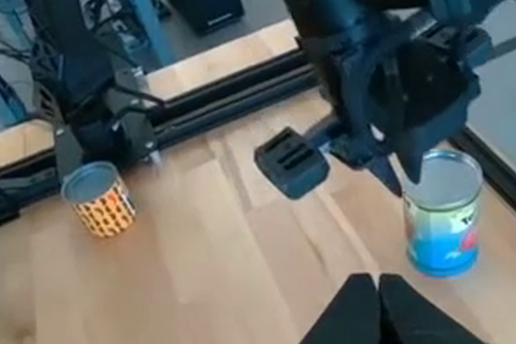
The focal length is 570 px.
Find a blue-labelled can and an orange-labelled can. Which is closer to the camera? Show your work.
Blue-labelled can: at (444, 197), depth ~ 46.3 cm
Orange-labelled can: at (93, 192), depth ~ 61.4 cm
Depths: 46.3 < 61.4
Answer: blue-labelled can
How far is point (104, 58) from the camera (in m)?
0.653
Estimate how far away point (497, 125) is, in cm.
190.6
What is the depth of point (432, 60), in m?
0.343
